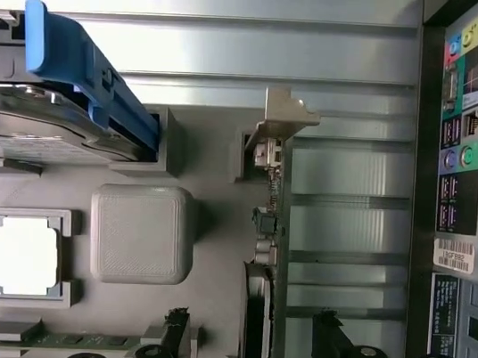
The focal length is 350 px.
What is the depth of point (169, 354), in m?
0.102
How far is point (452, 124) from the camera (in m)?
0.212
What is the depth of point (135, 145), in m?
0.178
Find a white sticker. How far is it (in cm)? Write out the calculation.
Pixel: (451, 254)
Opposite edges: (451, 269), (456, 242)
Size in pixels = √((456 - 451)² + (269 - 242)²) = 27 px
Actual size ≈ 1.7 cm
Distance = focal length × actual size / size in pixels = 350 × 1.7 / 27 = 22.0 cm
